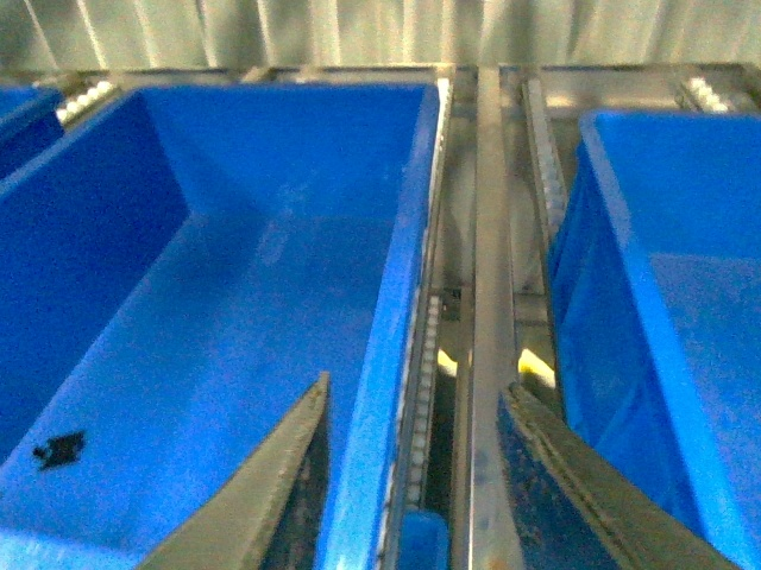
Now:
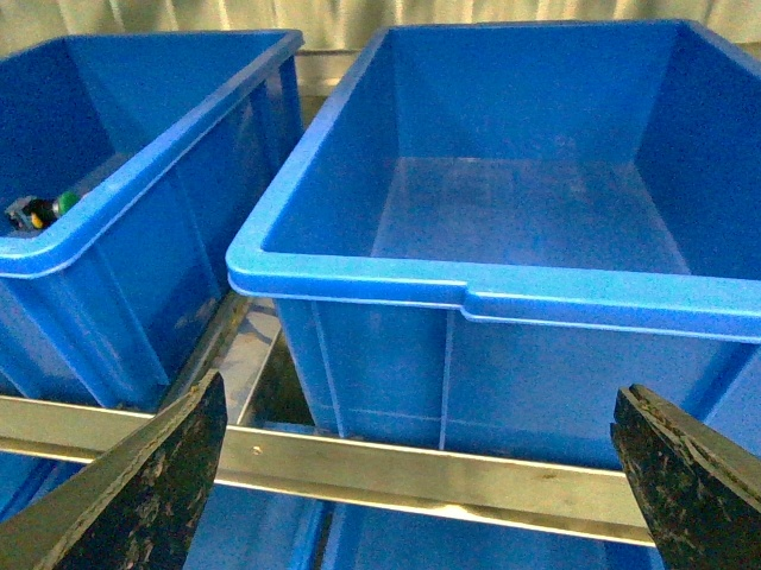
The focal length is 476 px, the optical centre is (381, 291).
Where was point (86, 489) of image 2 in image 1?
on the gripper
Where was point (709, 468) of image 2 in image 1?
on the gripper
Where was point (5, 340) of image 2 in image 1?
out of view
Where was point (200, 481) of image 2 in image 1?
on the gripper
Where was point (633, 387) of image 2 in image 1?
on the gripper
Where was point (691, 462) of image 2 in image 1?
on the gripper
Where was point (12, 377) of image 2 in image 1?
out of view
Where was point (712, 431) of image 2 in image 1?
on the gripper
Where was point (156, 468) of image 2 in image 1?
on the gripper
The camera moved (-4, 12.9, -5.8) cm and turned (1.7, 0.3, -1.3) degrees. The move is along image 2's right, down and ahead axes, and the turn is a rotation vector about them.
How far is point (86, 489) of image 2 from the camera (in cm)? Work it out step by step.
Match in image 1: it moves with the camera, so can't triangulate
Depth ~ 6.6 cm
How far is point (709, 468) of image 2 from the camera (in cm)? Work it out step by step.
Match in image 1: it moves with the camera, so can't triangulate
Depth ~ 7.3 cm
